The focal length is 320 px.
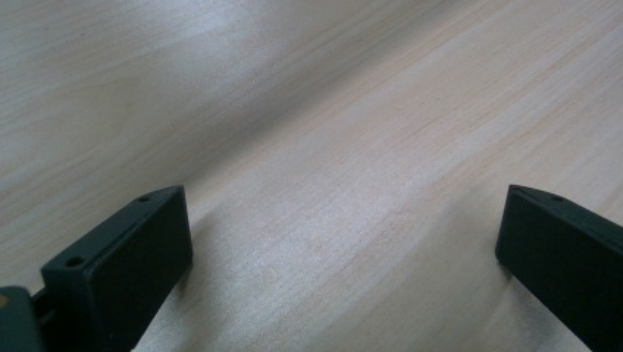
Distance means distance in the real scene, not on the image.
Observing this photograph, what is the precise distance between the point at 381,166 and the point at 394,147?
11mm

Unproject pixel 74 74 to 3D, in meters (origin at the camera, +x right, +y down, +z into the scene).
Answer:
(-0.113, -0.049, 0.151)

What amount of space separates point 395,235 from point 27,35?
21.0 cm

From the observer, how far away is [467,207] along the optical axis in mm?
125

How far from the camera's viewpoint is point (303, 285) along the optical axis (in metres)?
0.11

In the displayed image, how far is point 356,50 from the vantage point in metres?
0.16

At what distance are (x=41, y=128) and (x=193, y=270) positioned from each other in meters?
0.10

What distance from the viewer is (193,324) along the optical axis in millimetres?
94

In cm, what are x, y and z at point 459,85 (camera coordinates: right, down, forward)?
(7.1, -4.3, 15.0)

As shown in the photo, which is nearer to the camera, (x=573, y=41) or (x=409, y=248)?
(x=409, y=248)

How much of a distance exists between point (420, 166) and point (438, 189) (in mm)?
12

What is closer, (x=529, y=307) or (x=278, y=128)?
(x=529, y=307)

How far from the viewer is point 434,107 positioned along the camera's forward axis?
146 mm

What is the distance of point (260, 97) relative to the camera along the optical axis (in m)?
0.15

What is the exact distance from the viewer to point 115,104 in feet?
0.47

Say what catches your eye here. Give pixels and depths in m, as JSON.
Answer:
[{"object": "light wooden table", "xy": [331, 132], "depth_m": 0.139}]

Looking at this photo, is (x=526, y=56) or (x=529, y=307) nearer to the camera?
(x=529, y=307)

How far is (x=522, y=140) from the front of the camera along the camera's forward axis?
13.8 cm
